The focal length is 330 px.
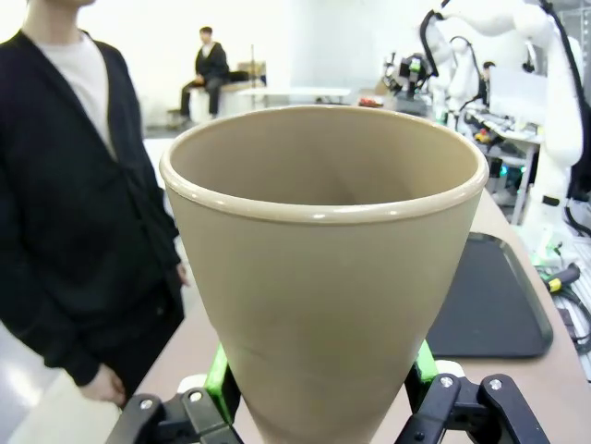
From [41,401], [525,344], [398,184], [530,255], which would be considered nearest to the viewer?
[398,184]

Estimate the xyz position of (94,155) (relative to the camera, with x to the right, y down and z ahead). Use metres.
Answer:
(-0.328, -0.116, 0.472)

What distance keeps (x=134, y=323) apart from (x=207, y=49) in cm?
414.2

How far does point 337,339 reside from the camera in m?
0.066

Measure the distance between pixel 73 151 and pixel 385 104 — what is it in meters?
2.210

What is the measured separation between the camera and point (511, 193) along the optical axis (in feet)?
8.141

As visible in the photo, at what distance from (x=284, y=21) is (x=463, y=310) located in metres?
3.637

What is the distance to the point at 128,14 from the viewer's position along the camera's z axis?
12.892 feet

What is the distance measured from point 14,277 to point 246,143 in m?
0.506

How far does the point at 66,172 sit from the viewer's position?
1.418ft

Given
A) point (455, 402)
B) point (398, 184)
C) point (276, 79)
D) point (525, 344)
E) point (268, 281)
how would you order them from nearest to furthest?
1. point (268, 281)
2. point (455, 402)
3. point (398, 184)
4. point (525, 344)
5. point (276, 79)

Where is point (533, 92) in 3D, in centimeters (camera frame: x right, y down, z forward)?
(159.1, -90.1, 172.8)

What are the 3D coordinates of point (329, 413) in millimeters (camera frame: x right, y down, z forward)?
(10, 54, 88)

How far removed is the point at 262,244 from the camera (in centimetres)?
5.7

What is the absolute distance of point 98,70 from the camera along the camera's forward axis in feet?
1.614

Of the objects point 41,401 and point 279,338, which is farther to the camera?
point 41,401

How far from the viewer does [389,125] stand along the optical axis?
10.2 cm

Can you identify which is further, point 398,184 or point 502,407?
point 398,184

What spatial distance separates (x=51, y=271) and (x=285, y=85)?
3555 millimetres

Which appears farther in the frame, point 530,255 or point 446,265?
point 530,255

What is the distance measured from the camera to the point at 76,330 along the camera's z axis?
19.31 inches

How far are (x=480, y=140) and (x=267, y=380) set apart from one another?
241.2 cm

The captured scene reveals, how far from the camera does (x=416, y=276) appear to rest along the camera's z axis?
6.1cm
